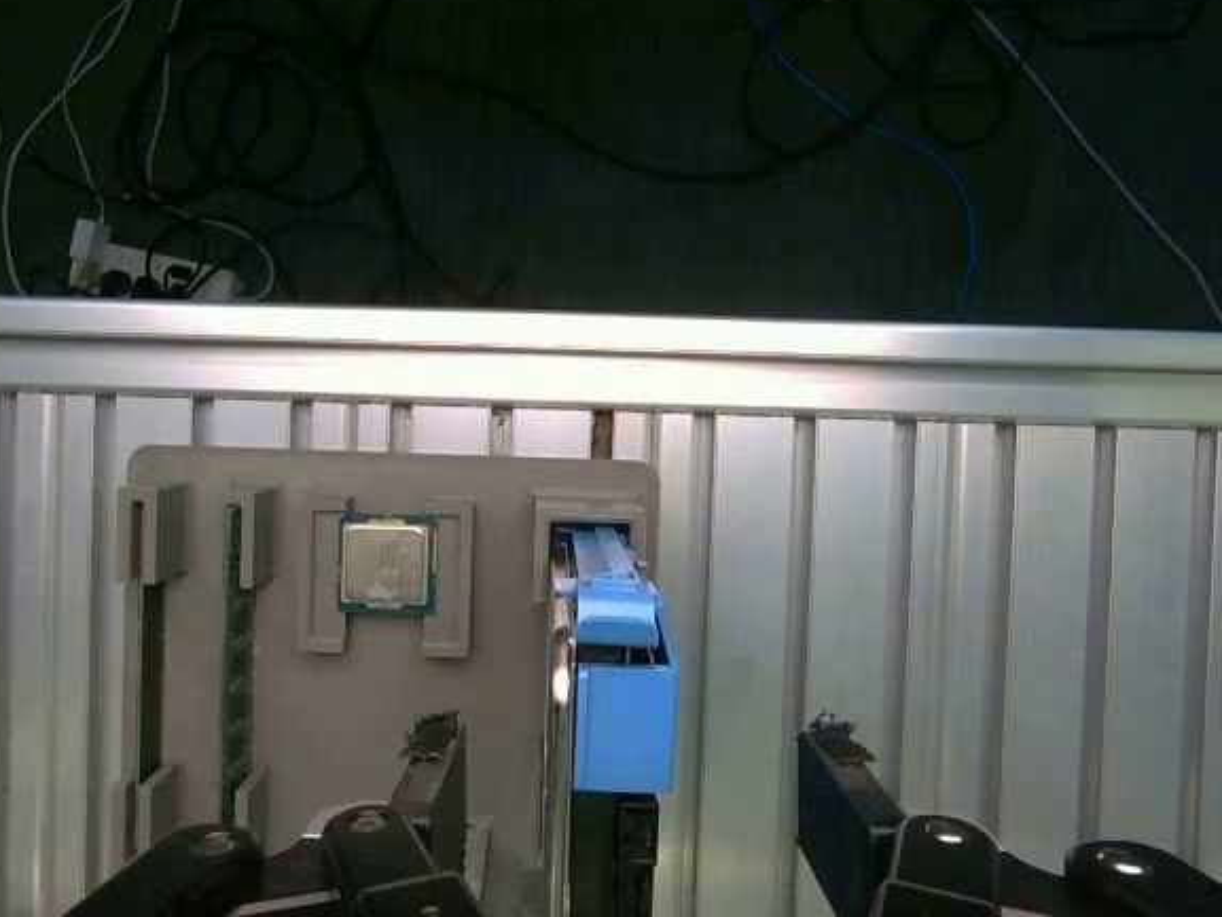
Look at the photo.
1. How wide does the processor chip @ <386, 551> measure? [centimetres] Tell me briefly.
The real width of the processor chip @ <386, 551> is roughly 3.3 centimetres.
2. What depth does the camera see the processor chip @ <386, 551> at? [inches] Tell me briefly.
The processor chip @ <386, 551> has a depth from the camera of 12.2 inches.
